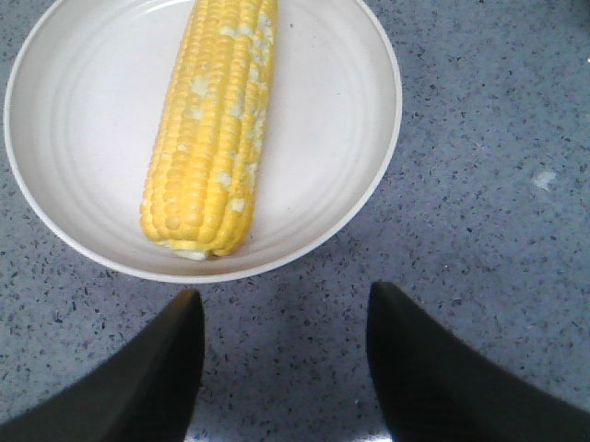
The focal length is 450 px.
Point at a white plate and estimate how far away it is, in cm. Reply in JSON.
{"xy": [88, 82], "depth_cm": 24.7}
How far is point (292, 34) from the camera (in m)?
0.260
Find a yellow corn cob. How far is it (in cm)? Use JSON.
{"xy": [197, 206], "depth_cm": 17.9}
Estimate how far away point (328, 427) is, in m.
0.196
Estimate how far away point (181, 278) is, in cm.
19.0
